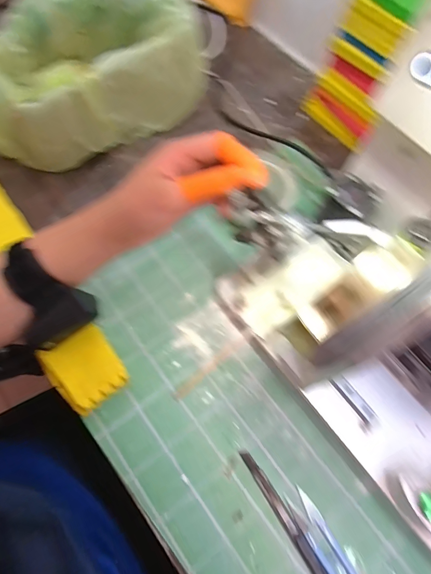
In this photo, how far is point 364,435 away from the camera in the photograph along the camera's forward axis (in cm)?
35.1

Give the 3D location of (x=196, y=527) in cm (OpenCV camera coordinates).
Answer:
(-1.8, 22.1, 32.0)

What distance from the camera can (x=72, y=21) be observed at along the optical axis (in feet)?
1.569

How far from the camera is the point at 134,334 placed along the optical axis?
389 mm

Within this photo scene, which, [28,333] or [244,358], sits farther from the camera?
[244,358]

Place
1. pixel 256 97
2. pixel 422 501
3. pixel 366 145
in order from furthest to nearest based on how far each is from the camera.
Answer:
pixel 256 97
pixel 366 145
pixel 422 501

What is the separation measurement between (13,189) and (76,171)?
0.084 metres

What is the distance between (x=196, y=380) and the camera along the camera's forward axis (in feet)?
1.221

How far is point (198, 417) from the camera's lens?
1.183 feet

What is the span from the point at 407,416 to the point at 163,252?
0.322 m

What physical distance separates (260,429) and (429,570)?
184 mm

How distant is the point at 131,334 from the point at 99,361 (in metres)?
0.056

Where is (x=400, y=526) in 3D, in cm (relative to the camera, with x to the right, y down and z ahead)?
(17.3, 22.4, 33.4)

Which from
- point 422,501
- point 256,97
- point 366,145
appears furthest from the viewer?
point 256,97

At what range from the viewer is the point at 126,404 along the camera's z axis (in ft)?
1.170

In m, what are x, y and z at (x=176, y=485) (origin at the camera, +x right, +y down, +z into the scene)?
(-0.038, 0.190, 0.333)

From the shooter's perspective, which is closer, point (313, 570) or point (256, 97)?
point (313, 570)

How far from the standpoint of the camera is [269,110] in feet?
1.896

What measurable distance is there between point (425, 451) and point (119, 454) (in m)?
0.296

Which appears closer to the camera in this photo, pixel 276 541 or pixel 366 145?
pixel 276 541

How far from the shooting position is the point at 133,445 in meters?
0.343

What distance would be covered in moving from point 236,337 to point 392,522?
0.225 metres

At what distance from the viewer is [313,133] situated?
56.7 cm
